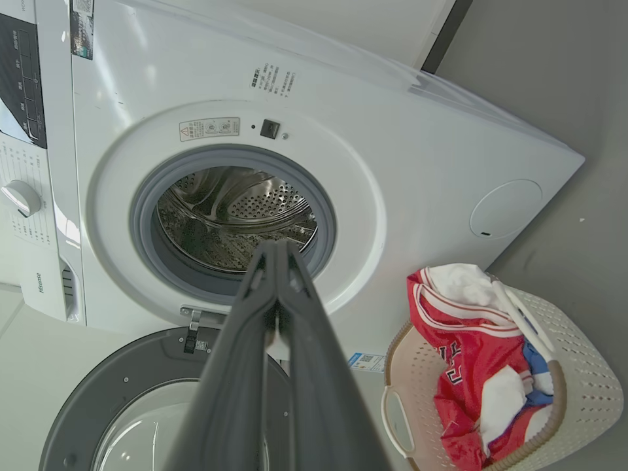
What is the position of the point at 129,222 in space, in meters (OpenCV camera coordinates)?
(-0.296, -0.022, 0.487)

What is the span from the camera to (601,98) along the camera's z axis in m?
0.532

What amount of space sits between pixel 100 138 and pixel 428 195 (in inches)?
18.28

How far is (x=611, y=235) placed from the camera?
0.488 m

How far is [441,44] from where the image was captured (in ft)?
3.071

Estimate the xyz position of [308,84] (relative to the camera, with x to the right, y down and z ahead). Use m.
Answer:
(-0.007, -0.177, 0.378)

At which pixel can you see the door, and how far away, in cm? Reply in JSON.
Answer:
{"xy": [130, 399], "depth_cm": 53.0}

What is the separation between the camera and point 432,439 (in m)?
0.562

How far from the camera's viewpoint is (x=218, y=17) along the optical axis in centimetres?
37.4

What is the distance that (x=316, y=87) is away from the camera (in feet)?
1.255

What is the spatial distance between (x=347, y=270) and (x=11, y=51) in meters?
0.568

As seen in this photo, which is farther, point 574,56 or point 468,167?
point 574,56

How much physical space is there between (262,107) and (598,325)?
54.0 centimetres

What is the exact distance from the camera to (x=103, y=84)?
0.343 meters

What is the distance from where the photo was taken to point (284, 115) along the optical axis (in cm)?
41.4

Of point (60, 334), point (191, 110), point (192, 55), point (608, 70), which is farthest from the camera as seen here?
point (60, 334)

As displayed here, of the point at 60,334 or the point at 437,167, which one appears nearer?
the point at 437,167

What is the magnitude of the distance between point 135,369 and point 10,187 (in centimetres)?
36.0
